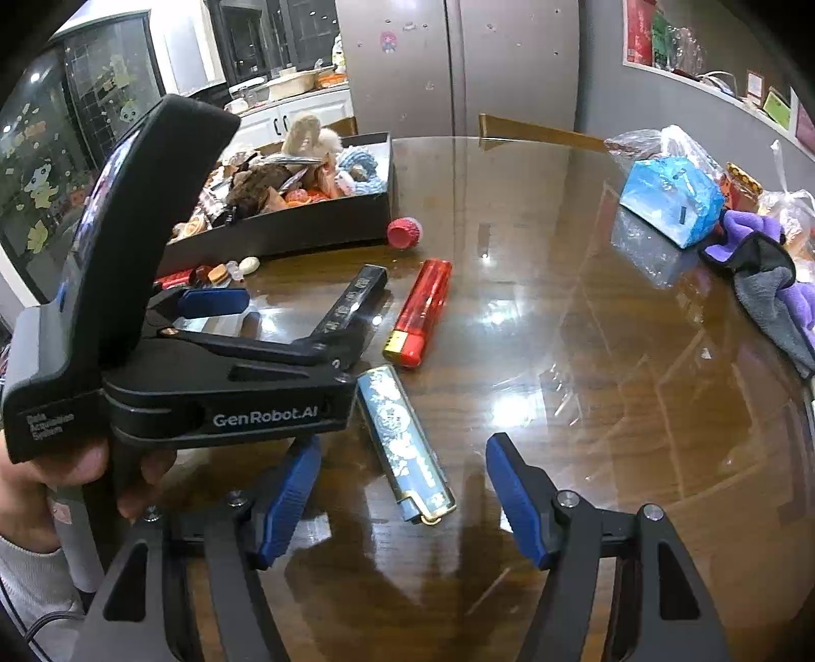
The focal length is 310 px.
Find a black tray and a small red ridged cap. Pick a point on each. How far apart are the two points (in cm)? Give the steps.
Black tray: pixel (326, 224), depth: about 22.2 cm
Small red ridged cap: pixel (403, 230), depth: about 21.0 cm
Gap in the image plane: about 6.0 cm
Depth gap = 22.2 - 21.0 = 1.2 cm
Total distance = sqrt(gap in the image plane^2 + depth gap^2) = sqrt(6.0^2 + 1.2^2) = 6.1 cm
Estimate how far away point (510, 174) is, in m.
0.313
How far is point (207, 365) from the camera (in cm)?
8.3
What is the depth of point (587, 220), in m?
0.248
